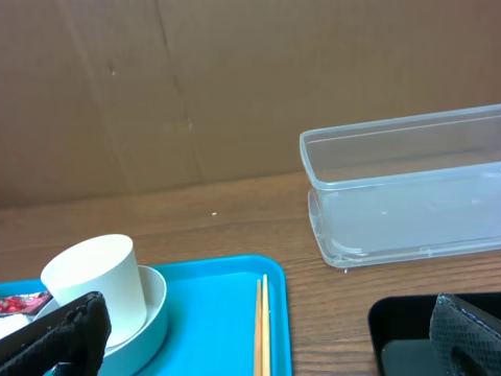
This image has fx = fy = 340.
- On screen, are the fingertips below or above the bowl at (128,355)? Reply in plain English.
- In the frame, the fingertips are above the bowl at (128,355).
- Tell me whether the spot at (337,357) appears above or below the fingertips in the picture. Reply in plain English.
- The spot at (337,357) appears below the fingertips in the picture.
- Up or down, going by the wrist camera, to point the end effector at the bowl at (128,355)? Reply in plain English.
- Camera frame says down.
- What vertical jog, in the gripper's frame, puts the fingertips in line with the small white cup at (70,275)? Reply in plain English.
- The up/down move of the end effector in its own frame that lines it up with the small white cup at (70,275) is 125 mm down.
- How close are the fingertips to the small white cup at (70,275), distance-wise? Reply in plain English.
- Around 275 mm to the small white cup at (70,275).
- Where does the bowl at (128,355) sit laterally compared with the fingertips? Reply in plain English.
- It's 112 mm left.
